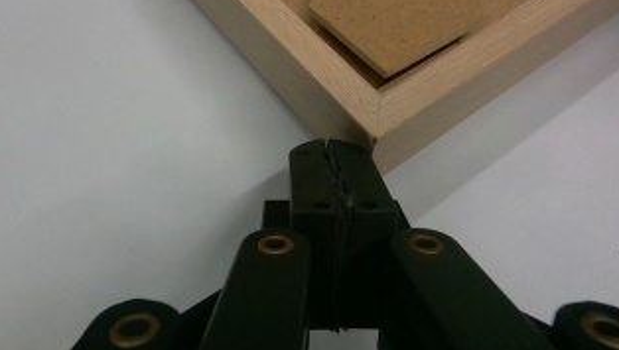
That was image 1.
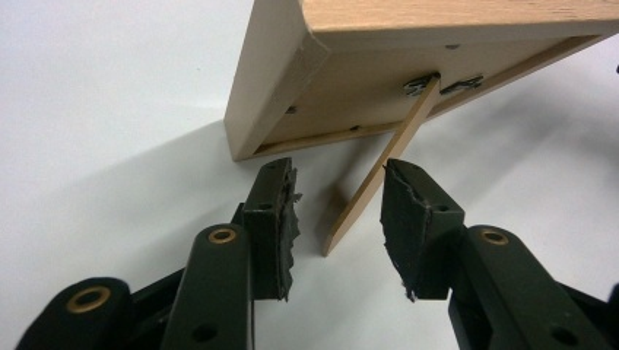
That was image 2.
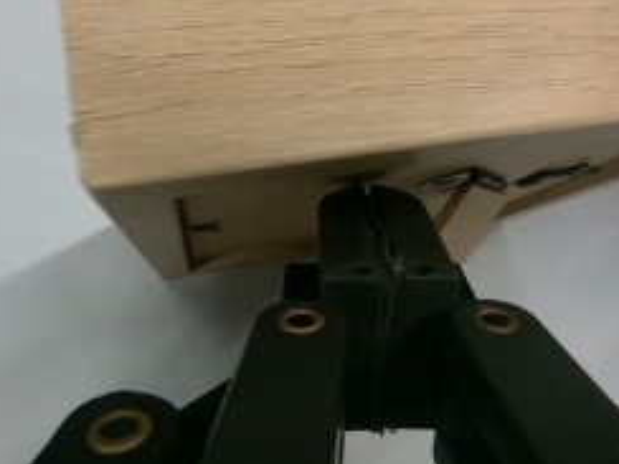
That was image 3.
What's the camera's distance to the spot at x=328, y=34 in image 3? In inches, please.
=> Close to 2.4 in.
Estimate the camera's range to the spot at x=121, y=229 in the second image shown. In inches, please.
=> 5.4 in from the camera.
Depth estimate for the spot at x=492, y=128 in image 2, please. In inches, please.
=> Roughly 8.9 in.
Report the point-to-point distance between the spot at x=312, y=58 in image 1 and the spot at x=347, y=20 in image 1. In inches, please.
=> Best guess: 1.2 in.
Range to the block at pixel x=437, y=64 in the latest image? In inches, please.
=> The depth is 2.5 in.
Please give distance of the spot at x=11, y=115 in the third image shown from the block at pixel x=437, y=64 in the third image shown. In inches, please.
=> Looks like 7.3 in.
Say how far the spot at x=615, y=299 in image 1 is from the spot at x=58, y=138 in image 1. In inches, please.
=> About 6.1 in apart.
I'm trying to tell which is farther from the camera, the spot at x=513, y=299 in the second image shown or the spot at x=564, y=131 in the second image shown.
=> The spot at x=564, y=131 in the second image shown sits farther back.
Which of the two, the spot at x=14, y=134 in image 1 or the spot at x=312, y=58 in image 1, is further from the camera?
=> The spot at x=14, y=134 in image 1 is deeper.
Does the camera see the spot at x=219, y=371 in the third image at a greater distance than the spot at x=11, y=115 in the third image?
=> No
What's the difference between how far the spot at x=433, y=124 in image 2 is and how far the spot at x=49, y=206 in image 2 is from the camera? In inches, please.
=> My estimate is 3.1 in.
